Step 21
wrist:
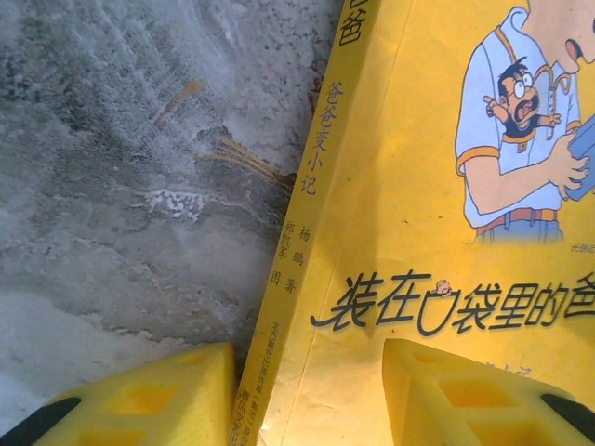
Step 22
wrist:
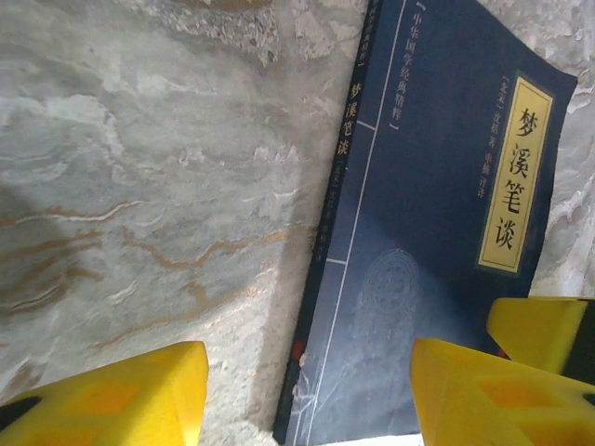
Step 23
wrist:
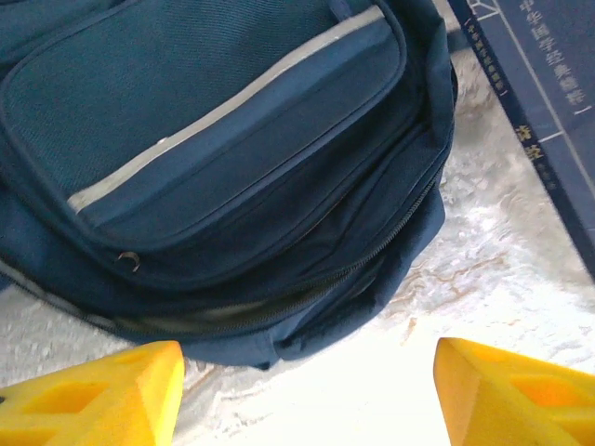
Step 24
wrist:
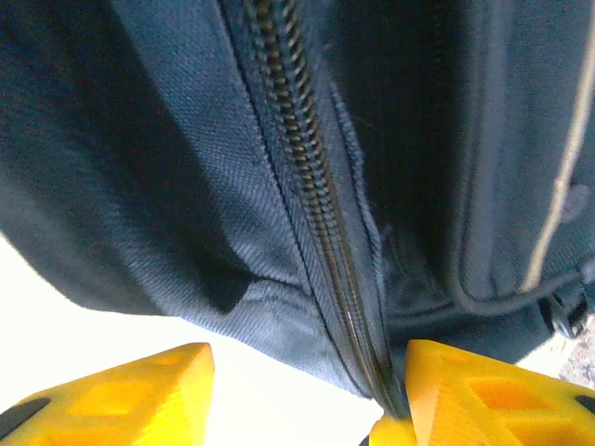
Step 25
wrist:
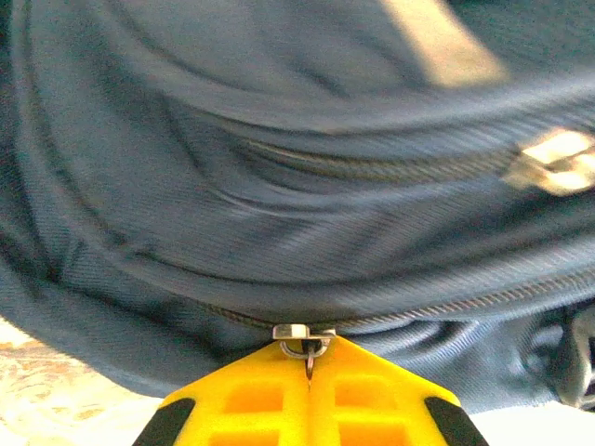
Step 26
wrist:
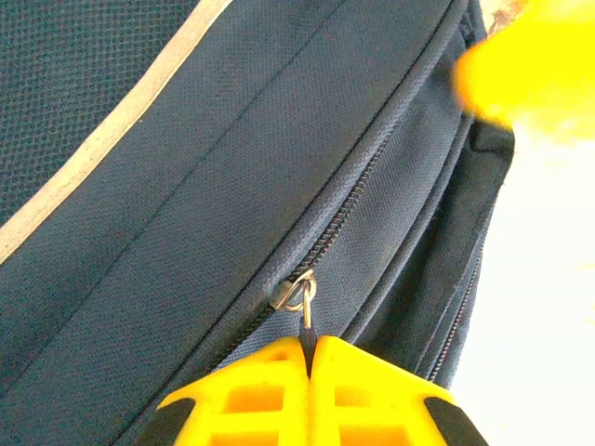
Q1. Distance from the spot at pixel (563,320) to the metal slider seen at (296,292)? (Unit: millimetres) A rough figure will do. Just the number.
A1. 255

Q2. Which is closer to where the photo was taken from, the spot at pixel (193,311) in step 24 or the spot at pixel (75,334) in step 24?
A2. spot at pixel (193,311) in step 24

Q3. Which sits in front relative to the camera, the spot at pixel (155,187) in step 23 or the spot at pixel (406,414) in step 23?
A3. spot at pixel (155,187) in step 23

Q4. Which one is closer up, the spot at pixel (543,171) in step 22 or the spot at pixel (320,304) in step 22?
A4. spot at pixel (320,304) in step 22

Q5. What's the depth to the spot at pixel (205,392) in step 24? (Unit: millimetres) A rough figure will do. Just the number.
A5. 84

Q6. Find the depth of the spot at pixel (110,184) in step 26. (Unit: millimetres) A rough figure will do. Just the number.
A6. 95

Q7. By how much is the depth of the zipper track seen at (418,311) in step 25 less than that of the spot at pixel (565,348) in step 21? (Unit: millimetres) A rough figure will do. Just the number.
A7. 37

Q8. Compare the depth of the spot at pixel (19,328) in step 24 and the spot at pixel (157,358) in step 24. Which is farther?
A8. spot at pixel (19,328) in step 24

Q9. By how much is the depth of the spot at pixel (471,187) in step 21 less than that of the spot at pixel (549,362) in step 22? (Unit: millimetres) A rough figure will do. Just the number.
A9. 28

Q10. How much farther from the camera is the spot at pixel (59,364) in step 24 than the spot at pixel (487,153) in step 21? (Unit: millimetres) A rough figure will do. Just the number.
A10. 32

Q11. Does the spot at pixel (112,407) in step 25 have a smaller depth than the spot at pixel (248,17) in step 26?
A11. No.

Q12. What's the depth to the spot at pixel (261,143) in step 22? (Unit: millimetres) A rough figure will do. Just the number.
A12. 117

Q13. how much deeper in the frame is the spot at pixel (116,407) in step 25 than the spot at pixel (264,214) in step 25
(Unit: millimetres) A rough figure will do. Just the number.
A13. 94

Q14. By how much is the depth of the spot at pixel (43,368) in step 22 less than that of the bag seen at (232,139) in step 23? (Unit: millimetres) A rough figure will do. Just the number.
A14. 125

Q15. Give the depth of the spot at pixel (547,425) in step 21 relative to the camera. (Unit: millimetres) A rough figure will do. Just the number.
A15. 55

